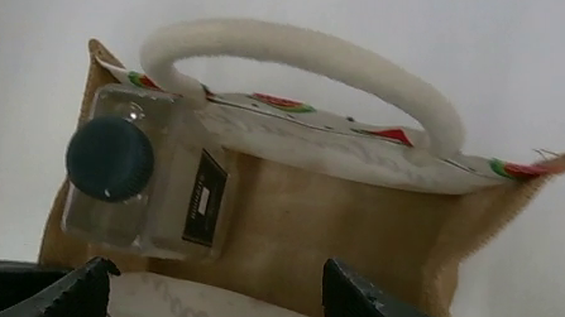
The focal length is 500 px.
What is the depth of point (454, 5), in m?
0.364
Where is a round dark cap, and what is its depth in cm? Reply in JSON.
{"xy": [109, 153], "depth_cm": 19.9}
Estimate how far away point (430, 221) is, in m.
0.335
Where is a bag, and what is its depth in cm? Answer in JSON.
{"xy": [387, 200], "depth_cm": 34.3}
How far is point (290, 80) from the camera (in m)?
0.378
